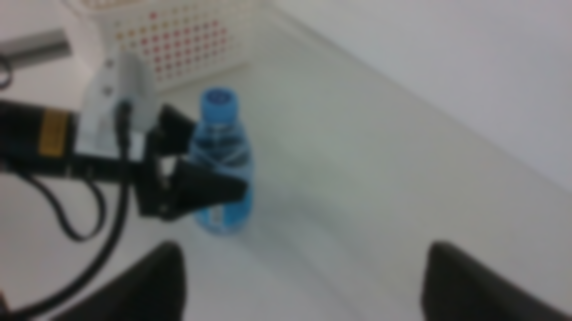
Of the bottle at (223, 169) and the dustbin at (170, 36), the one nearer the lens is the bottle.
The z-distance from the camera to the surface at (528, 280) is 44 centimetres.
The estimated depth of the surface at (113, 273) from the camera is 39 centimetres.
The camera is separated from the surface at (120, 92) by 28 centimetres.
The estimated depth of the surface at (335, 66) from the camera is 73 centimetres.
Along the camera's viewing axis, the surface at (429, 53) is 63 centimetres out.
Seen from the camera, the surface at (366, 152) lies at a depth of 57 centimetres.
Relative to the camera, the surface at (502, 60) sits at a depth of 54 centimetres.
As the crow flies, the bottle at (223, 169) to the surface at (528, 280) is 35 centimetres.
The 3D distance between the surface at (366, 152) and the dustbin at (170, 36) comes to 31 centimetres.
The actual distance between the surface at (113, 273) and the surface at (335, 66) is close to 50 centimetres.
